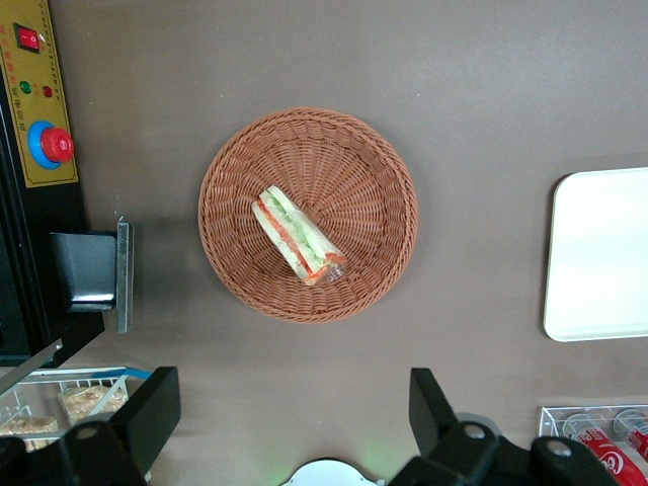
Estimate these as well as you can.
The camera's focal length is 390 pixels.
Q: Is the gap between the fingertips and the sandwich near x=311, y=255 smaller than 600 millimeters? (yes/no)
A: Yes.
Q: Is the gap between the fingertips and the basket weave near x=325, y=157 smaller than 200 millimeters? (yes/no)
A: No.
